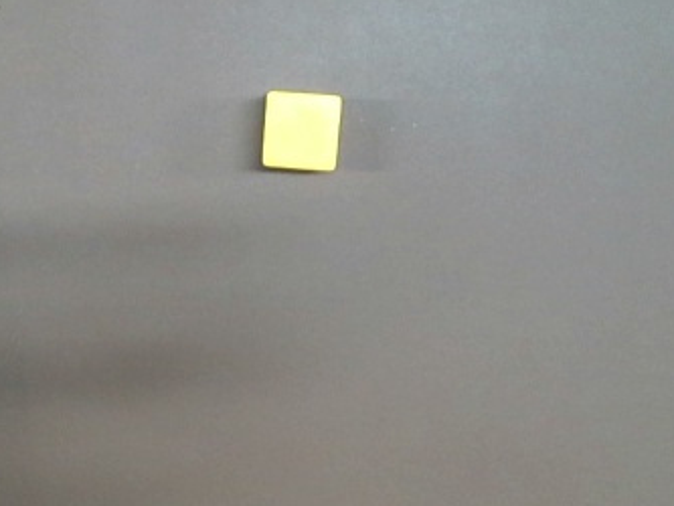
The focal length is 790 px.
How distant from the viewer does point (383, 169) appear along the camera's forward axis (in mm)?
588

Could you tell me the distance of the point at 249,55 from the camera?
22.26 inches

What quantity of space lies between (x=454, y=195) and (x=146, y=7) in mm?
262

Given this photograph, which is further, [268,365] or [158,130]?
[268,365]

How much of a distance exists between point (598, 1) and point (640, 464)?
1.176ft

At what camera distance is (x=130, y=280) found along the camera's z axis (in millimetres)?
587

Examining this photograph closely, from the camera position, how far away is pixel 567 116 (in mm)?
593

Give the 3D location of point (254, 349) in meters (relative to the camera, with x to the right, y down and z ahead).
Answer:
(-0.065, 0.075, 0.604)

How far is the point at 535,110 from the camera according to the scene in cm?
59.0

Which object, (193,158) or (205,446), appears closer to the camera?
(193,158)

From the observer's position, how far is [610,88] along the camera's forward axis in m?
0.591

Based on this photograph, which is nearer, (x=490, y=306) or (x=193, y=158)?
(x=193, y=158)

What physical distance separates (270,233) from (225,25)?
154 millimetres

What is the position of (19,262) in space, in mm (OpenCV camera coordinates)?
(-243, 7, 577)

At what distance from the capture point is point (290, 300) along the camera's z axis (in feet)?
1.967

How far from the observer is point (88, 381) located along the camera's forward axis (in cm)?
59.8

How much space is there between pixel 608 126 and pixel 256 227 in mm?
267

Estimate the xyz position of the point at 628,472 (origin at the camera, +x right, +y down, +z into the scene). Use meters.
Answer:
(0.232, 0.177, 0.647)

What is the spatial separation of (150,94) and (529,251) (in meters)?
0.305

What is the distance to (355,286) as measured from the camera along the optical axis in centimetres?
60.2

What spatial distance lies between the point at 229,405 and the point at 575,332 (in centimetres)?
27.4
